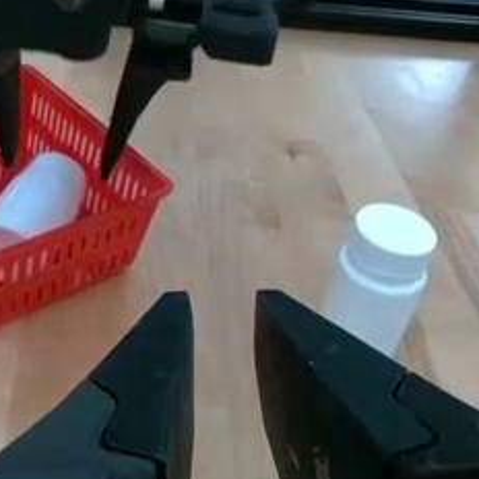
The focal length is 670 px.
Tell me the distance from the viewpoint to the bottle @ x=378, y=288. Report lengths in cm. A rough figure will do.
approximately 29 cm
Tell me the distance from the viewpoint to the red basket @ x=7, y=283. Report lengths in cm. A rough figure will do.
approximately 30 cm
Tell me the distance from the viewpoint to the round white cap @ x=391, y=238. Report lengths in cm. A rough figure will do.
approximately 29 cm
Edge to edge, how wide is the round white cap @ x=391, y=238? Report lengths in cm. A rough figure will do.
approximately 4 cm
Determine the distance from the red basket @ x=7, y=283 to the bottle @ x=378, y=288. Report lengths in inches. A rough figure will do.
approximately 6 in
